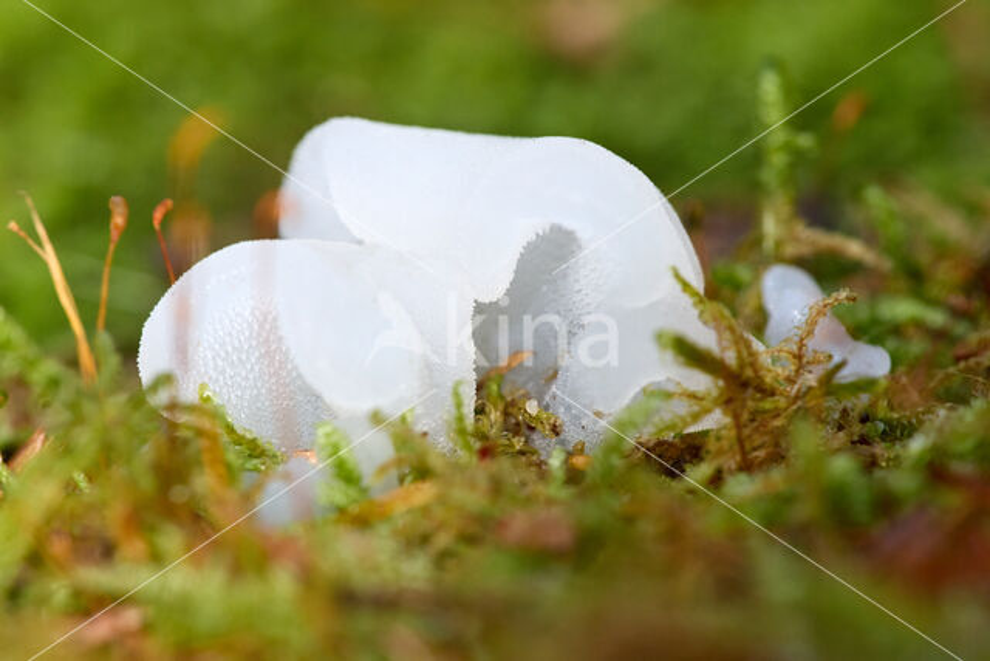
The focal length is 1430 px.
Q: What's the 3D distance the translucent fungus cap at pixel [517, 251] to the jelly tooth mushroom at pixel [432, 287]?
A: About 0.3 inches.
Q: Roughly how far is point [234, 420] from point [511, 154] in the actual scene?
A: Looks like 1.3 inches.
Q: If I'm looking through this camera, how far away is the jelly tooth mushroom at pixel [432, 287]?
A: 4.7 inches.
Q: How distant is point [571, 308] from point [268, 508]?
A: Looks like 1.3 inches.
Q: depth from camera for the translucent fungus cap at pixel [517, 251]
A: Looks like 4.7 inches.
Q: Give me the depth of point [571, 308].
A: Approximately 4.9 inches.
